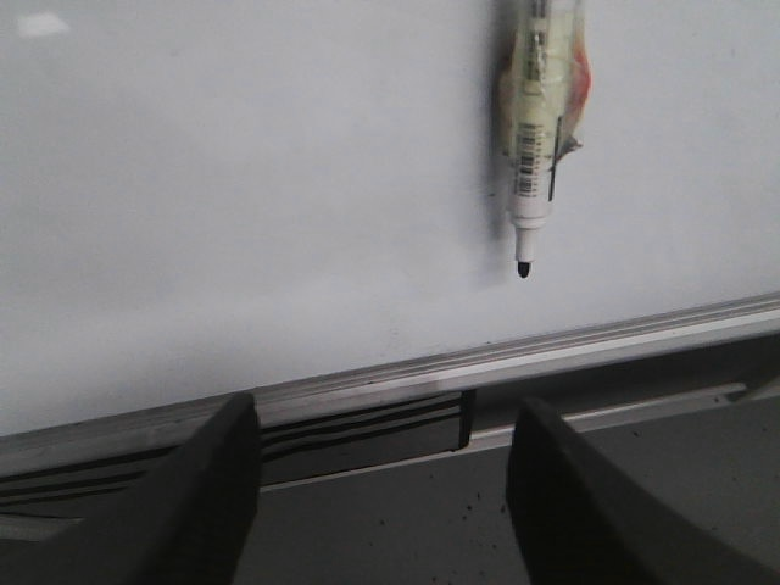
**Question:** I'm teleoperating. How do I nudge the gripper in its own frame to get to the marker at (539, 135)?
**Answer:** 47 millimetres to the right, 45 millimetres up, 88 millimetres forward

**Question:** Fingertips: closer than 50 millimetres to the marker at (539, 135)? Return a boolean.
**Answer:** false

